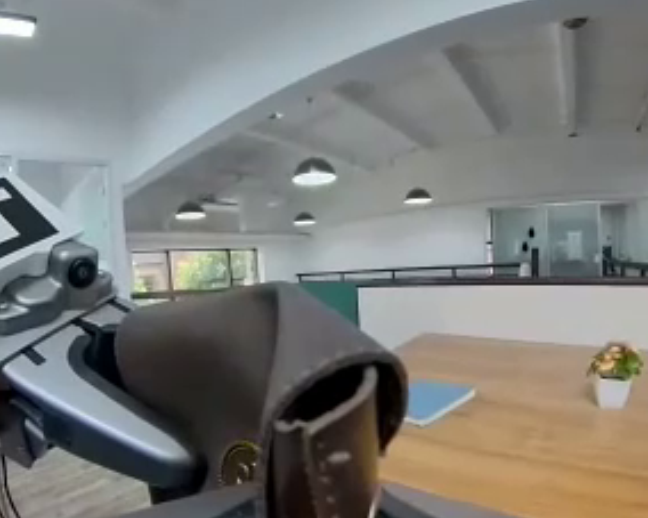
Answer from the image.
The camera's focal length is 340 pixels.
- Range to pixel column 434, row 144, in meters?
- 5.915 meters from the camera.
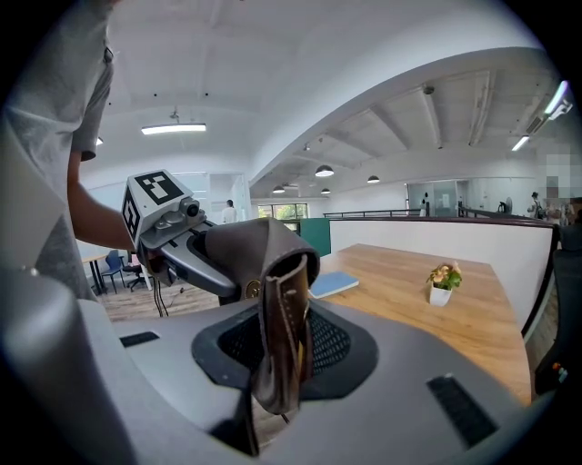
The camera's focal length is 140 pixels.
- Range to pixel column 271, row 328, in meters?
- 0.078 meters from the camera.
